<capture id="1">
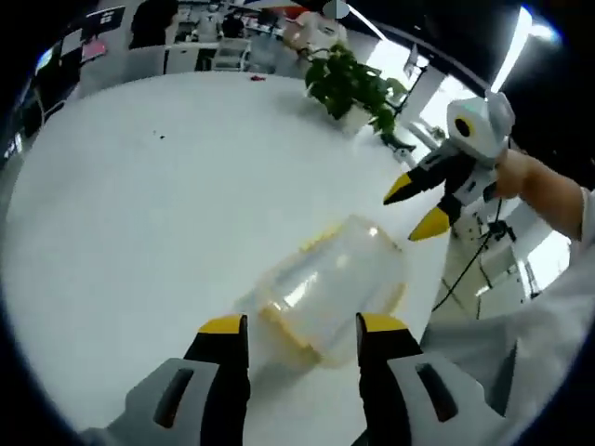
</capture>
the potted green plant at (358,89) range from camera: 48 cm.
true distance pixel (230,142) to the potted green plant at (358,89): 42 cm.
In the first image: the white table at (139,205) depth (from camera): 21 cm.
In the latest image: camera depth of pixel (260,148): 38 cm.
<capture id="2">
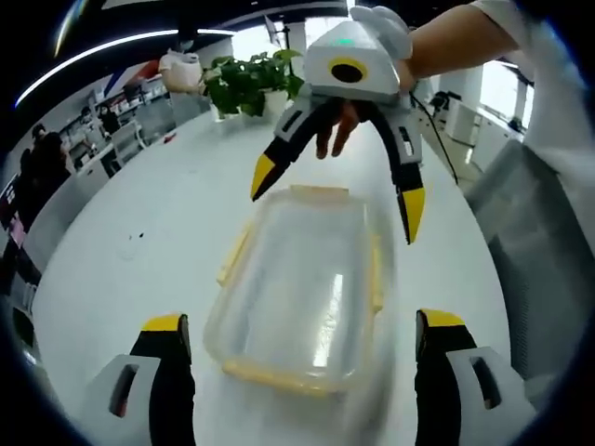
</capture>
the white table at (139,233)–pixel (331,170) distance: 39 cm.
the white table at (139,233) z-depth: 28 cm.
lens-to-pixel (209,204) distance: 32 cm.
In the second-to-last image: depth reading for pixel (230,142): 36 cm.
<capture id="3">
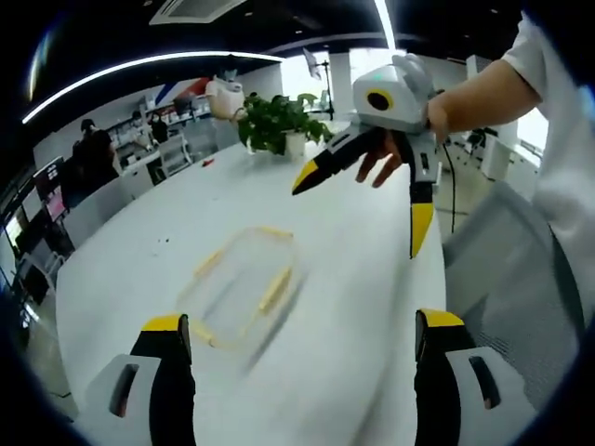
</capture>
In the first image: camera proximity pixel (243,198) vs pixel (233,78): Pixel (243,198).
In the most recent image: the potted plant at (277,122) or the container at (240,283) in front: The container.
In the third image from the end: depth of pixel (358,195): 41 cm.
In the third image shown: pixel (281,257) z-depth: 34 cm.
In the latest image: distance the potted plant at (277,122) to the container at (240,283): 56 cm.
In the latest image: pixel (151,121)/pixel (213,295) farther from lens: Pixel (151,121).
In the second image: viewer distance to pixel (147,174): 46 cm.
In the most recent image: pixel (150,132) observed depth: 296 cm.
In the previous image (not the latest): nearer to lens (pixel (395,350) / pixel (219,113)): Pixel (395,350).
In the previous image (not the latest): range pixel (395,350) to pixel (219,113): 93 cm.
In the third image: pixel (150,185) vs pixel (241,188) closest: Pixel (241,188).
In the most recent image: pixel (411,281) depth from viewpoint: 27 cm.
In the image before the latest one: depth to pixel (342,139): 23 cm.
